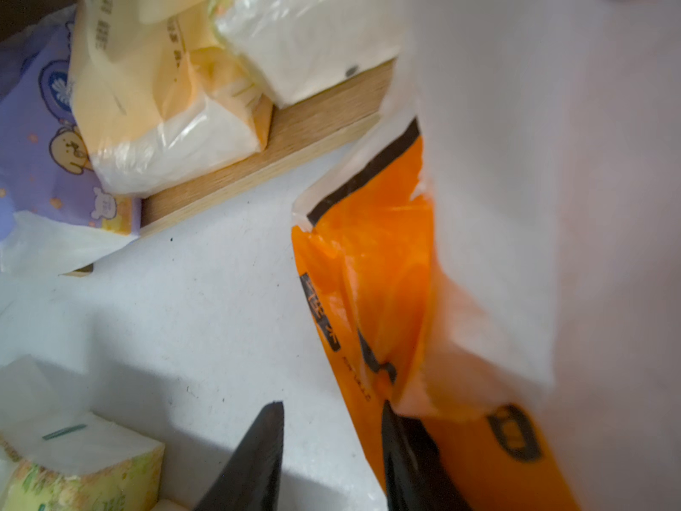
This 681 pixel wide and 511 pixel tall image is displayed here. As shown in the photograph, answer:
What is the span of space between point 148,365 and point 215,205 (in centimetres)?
10.5

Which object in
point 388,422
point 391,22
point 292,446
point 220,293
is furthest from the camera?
point 220,293

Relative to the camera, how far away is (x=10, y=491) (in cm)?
13.4

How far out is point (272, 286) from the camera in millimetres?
156

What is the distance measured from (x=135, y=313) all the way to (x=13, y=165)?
0.101 m

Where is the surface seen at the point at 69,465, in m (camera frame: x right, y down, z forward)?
(-0.134, 0.096, 0.138)

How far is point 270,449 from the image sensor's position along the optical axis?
0.079 meters

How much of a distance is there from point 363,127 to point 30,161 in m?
0.160

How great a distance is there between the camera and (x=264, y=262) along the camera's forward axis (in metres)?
0.160

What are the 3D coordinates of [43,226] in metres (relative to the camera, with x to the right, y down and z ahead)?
(-0.148, -0.013, 0.139)

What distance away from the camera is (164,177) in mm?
141

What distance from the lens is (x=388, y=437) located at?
0.270ft

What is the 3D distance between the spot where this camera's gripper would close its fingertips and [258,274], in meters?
0.090

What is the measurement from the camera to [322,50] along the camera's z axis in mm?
108

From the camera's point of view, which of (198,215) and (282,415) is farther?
(198,215)

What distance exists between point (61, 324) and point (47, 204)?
14.6cm

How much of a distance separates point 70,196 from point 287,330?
0.127 m

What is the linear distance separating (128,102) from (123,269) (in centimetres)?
13.3

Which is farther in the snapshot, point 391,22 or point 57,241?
point 57,241

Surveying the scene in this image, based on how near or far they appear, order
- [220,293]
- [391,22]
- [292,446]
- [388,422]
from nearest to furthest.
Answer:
[388,422] → [391,22] → [292,446] → [220,293]

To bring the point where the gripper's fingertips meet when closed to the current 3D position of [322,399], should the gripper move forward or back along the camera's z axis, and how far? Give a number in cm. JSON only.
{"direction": "forward", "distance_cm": 4.1}

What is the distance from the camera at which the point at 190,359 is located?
171mm

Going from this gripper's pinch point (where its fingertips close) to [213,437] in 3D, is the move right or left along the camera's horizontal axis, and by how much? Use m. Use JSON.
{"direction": "left", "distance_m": 0.069}

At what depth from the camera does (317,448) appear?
0.438ft

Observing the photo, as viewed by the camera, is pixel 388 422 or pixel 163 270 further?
pixel 163 270

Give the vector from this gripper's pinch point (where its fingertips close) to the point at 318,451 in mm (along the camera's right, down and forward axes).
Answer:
(-9, 34, 38)

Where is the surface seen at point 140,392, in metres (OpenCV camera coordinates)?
(-0.129, 0.082, 0.182)
